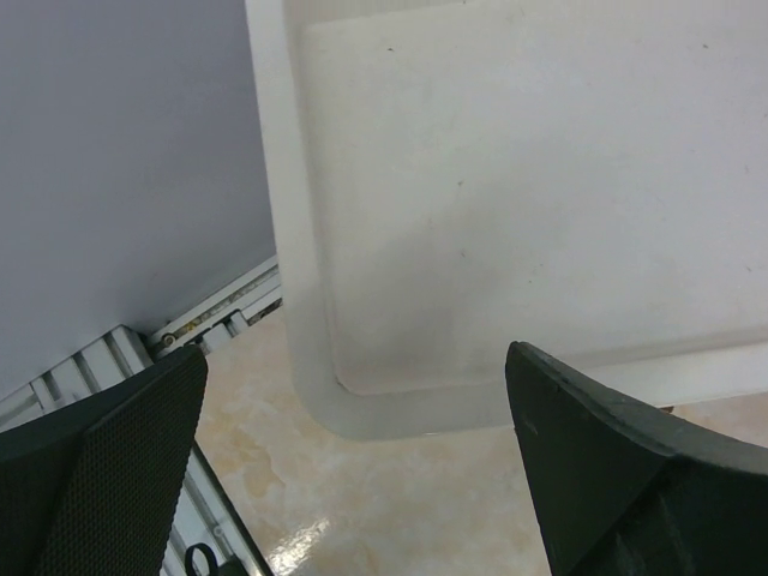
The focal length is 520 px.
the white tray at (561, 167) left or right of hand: right
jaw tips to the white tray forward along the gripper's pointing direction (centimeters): 8.8
